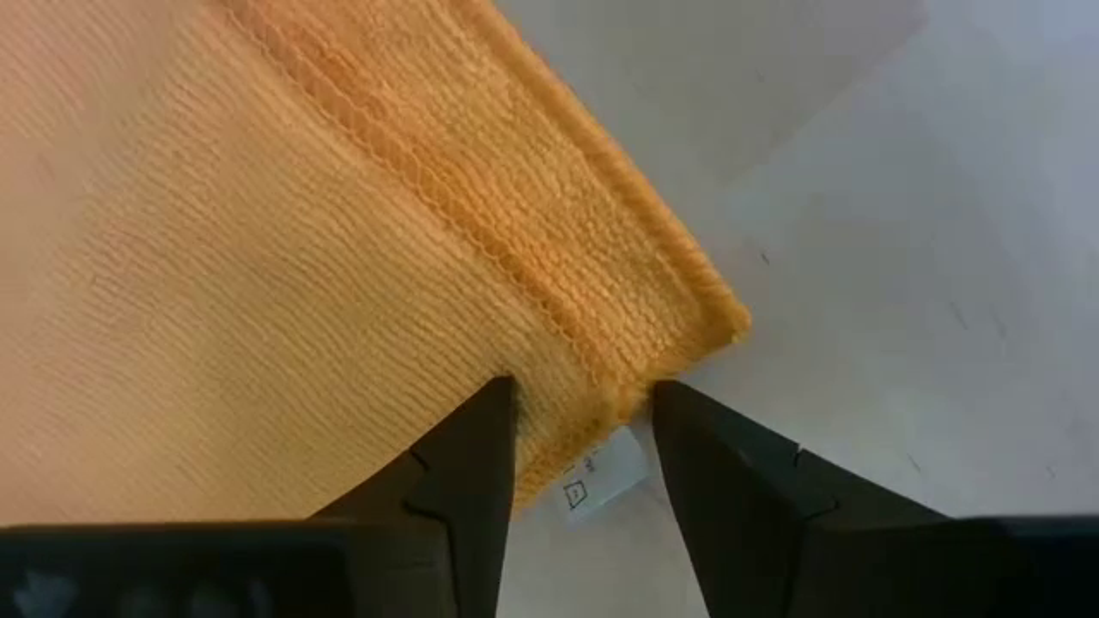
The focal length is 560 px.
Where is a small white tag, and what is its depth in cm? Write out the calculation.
Position in the image: (591, 478)
Opposite edges: (559, 500), (639, 448)
Span in pixels = √((639 - 559)² + (500 - 448)²) = 95 px
Actual span ≈ 2.1 cm
Distance = focal length × actual span / span in pixels = 560 × 2.1 / 95 = 12.4 cm
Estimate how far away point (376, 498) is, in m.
0.063
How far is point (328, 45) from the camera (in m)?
0.096
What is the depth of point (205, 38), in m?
0.098
